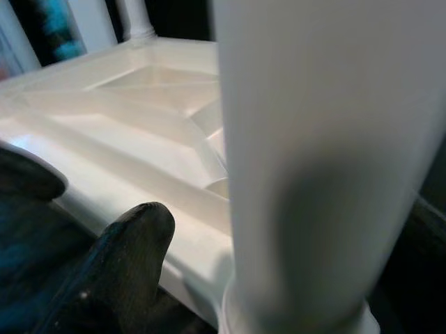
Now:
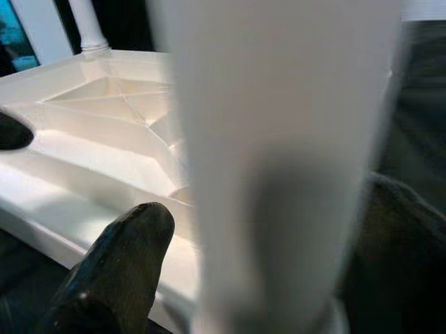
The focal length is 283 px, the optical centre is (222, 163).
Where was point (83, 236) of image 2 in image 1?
hidden
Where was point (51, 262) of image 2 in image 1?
hidden
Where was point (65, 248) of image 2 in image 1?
hidden
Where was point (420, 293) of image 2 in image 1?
on the gripper
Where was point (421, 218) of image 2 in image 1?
on the gripper
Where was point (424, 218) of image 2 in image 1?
on the gripper
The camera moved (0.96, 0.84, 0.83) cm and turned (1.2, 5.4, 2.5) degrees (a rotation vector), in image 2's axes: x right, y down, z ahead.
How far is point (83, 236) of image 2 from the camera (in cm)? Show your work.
Same point in image 1: hidden, so can't triangulate
Depth by eye ~ 16.8 cm
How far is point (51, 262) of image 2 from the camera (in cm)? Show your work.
Same point in image 1: hidden, so can't triangulate
Depth by eye ~ 17.7 cm
